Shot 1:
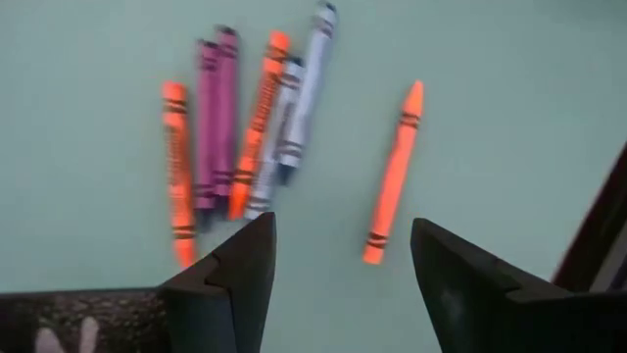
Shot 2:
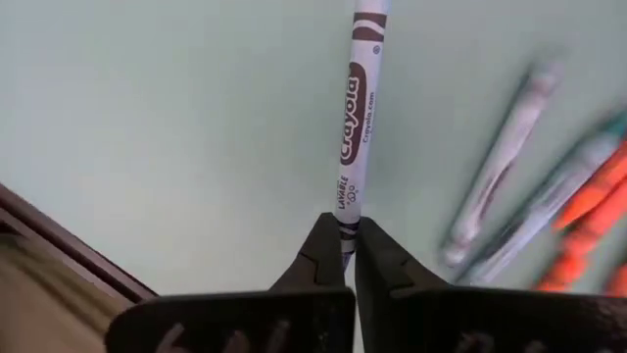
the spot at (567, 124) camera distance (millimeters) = 94
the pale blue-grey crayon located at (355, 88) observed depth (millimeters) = 83
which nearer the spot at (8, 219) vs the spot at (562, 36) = spot at (562, 36)
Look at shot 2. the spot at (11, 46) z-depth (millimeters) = 111
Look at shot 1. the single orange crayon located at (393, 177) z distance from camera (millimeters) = 134
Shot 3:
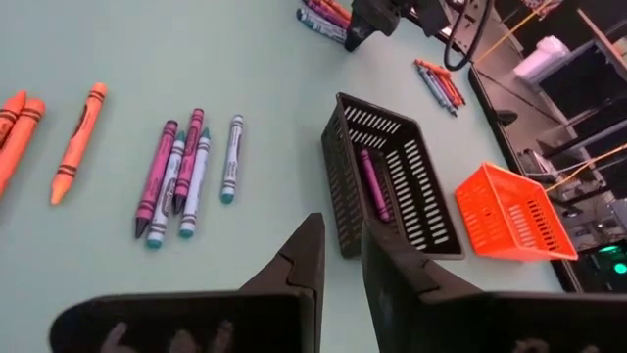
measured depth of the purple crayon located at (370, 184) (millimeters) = 329
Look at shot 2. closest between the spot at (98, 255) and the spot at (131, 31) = spot at (131, 31)
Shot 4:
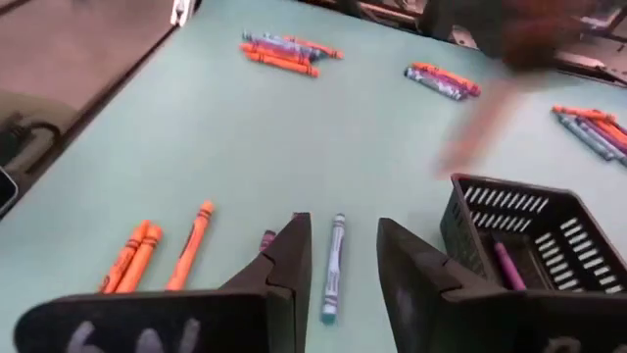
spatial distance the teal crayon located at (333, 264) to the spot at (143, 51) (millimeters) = 324
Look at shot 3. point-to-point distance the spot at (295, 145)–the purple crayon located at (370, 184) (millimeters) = 88
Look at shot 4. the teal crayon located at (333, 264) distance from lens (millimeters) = 223
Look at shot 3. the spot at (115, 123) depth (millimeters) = 217
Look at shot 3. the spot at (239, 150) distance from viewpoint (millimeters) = 265
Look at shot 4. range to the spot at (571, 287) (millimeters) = 238
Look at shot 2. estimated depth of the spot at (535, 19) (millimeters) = 88
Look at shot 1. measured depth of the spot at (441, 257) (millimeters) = 82
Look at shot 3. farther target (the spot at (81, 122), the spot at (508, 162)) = spot at (508, 162)
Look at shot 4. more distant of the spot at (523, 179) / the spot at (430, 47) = spot at (430, 47)
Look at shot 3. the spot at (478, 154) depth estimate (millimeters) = 530
